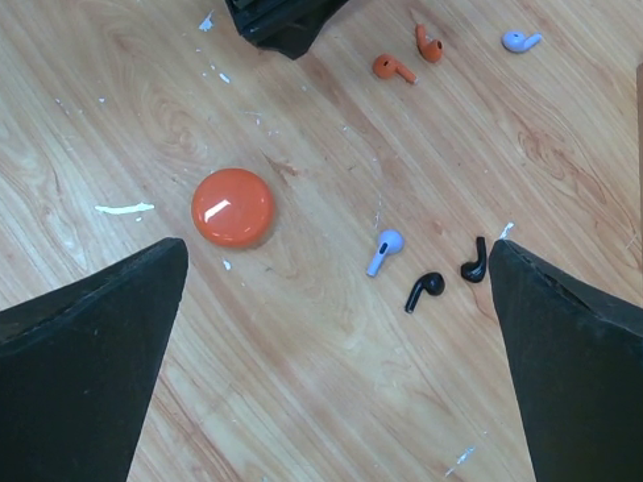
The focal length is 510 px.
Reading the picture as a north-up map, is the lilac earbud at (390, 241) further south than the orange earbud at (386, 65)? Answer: yes
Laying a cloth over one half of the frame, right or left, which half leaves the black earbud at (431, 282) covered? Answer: right
